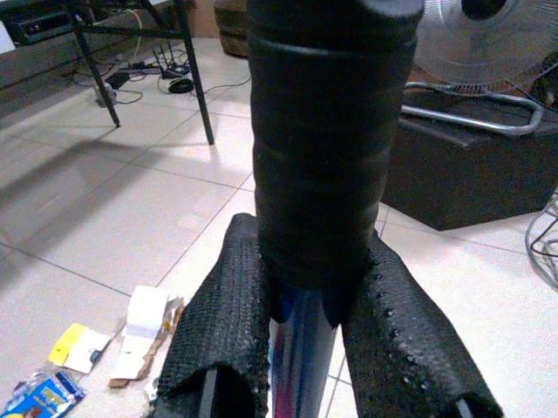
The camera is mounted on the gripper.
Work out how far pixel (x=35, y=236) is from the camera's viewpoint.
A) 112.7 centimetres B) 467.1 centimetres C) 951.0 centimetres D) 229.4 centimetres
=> A
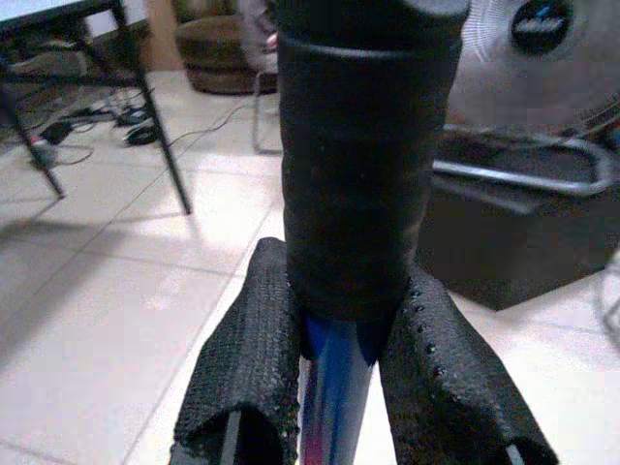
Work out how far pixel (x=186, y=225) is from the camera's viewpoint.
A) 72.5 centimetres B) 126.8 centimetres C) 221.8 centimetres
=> B
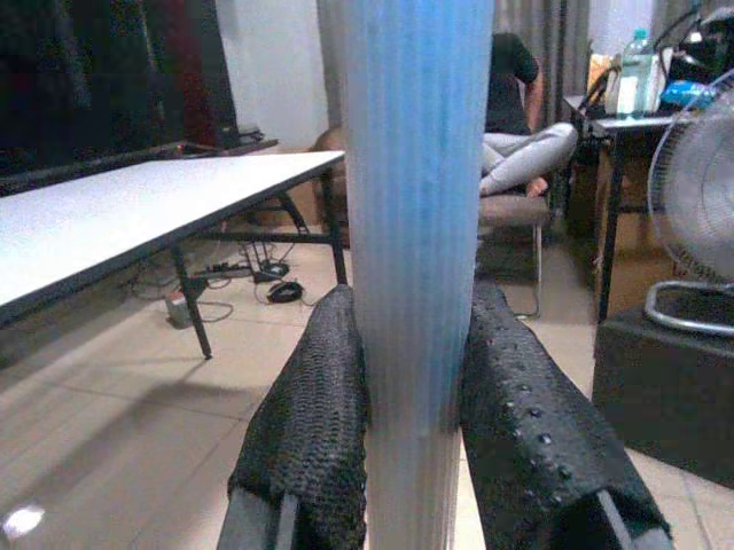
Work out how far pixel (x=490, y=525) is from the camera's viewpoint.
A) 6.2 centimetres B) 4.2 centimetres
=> A
